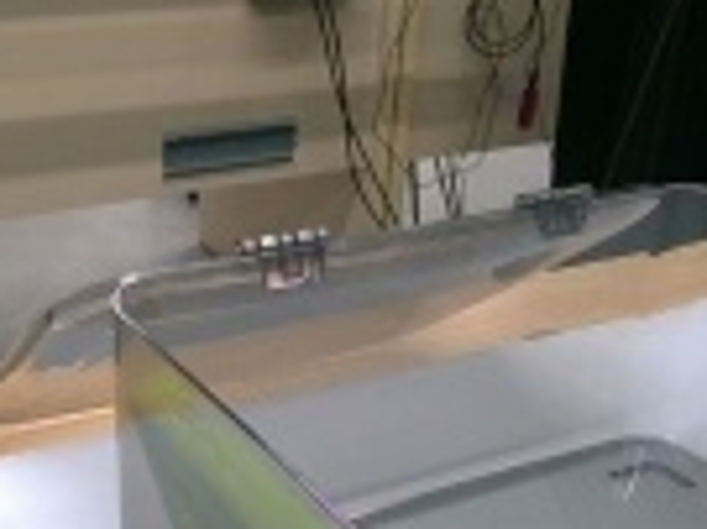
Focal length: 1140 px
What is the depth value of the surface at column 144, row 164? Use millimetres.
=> Around 1547 mm.
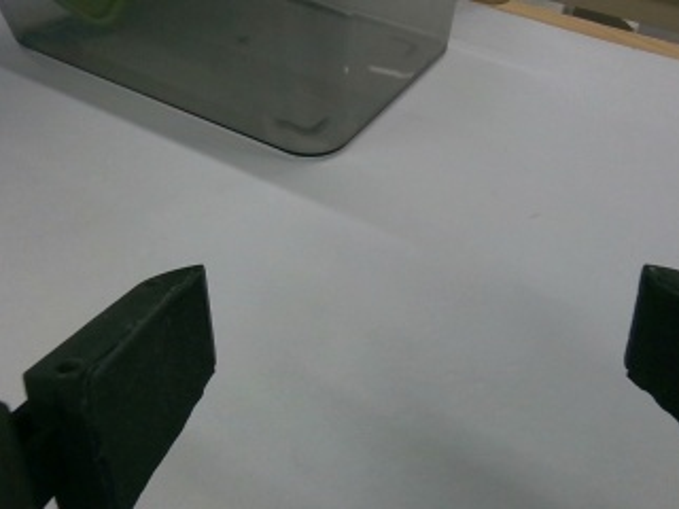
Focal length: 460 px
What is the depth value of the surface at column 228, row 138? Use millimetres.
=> Around 229 mm.
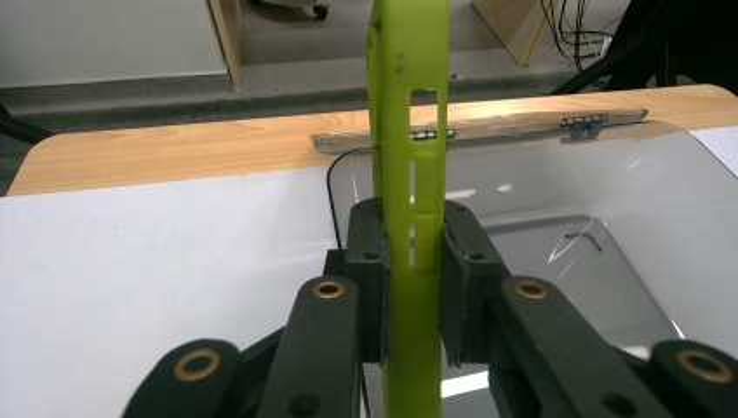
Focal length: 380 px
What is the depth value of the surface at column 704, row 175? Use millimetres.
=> Around 228 mm.
